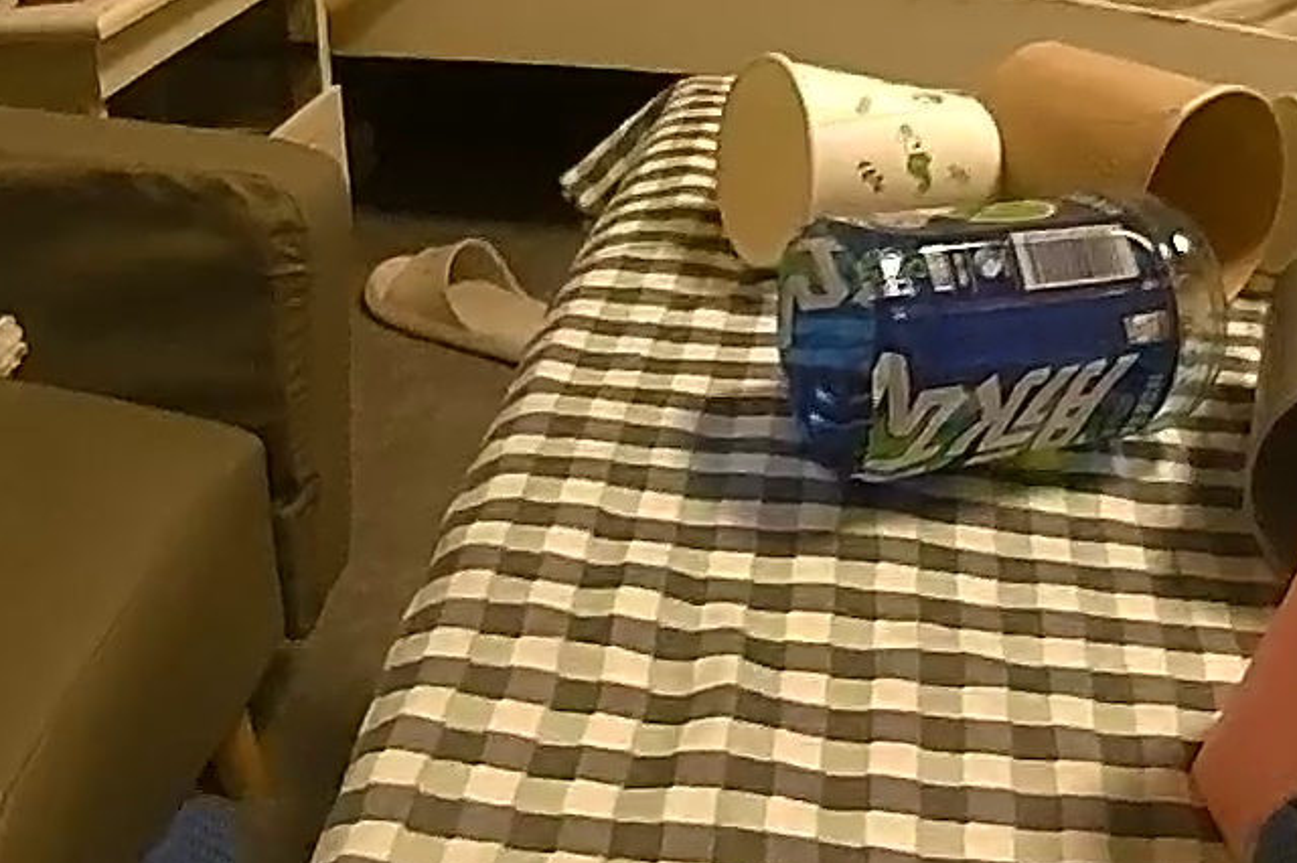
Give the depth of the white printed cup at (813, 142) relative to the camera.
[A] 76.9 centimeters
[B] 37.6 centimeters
B
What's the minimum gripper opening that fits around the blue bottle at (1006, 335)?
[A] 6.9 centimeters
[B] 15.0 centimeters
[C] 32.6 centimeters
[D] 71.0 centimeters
A
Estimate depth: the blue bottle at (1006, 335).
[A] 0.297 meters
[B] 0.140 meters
A
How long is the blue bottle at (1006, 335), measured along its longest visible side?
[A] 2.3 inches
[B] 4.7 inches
B
